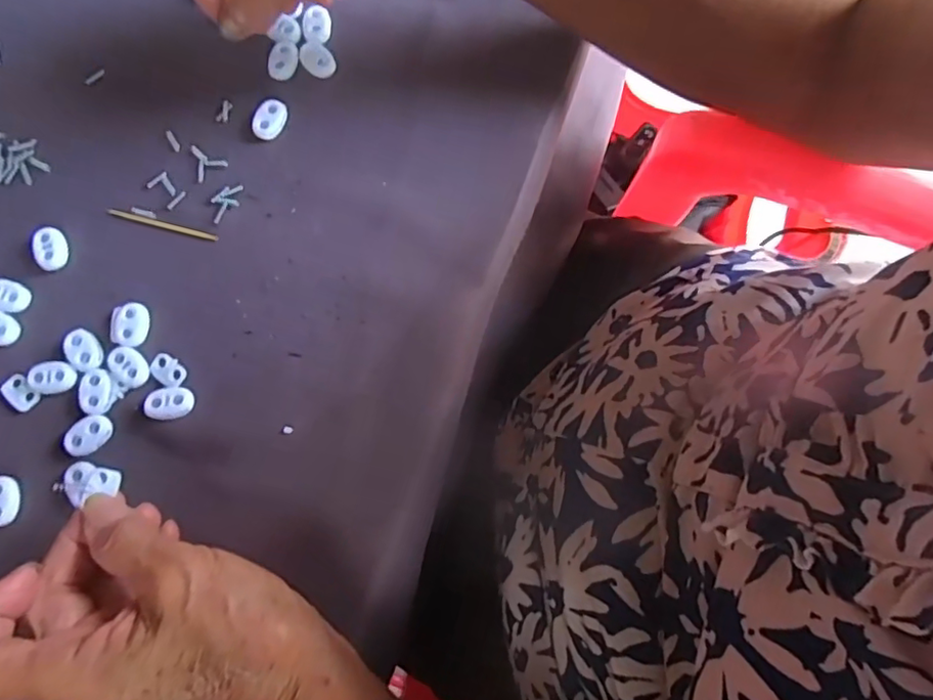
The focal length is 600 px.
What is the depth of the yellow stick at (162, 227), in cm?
31.5
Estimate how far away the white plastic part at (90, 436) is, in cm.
29.0
